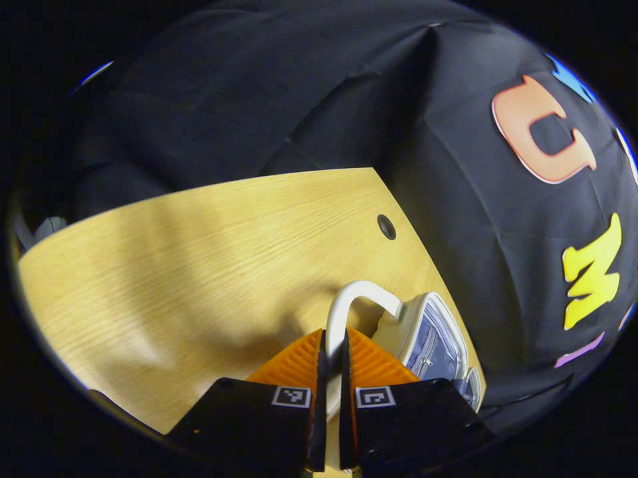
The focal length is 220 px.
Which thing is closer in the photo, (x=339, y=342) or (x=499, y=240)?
(x=339, y=342)

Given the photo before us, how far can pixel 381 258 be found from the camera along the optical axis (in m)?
0.303

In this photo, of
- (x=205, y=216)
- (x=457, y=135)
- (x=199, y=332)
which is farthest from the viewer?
(x=457, y=135)

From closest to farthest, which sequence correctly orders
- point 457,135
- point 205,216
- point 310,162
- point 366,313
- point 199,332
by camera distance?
point 199,332 → point 205,216 → point 366,313 → point 457,135 → point 310,162

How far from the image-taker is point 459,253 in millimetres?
429

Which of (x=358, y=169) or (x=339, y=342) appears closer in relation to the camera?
(x=339, y=342)

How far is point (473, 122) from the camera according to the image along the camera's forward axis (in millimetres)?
307

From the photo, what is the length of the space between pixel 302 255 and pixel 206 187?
0.115 metres

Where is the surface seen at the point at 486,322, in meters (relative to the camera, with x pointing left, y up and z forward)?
(-0.464, -0.268, 0.417)

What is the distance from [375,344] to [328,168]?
0.532 m

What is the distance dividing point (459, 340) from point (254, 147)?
2.113 ft

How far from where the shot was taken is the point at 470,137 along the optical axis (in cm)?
32.7

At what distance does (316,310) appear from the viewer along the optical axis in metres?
0.180

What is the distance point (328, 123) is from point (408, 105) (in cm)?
20.9

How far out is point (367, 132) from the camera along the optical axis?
18.21 inches

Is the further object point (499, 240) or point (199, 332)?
point (499, 240)

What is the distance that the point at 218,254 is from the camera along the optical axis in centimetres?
14.5

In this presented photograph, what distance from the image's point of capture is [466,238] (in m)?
0.409

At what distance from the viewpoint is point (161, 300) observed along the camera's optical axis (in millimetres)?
101

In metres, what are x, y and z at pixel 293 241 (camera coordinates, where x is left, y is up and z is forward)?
(0.025, -0.003, 0.205)

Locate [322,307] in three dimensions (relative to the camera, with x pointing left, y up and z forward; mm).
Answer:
(-2, -72, 187)

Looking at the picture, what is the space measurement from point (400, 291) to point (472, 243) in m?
0.270

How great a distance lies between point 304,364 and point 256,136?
0.556 metres
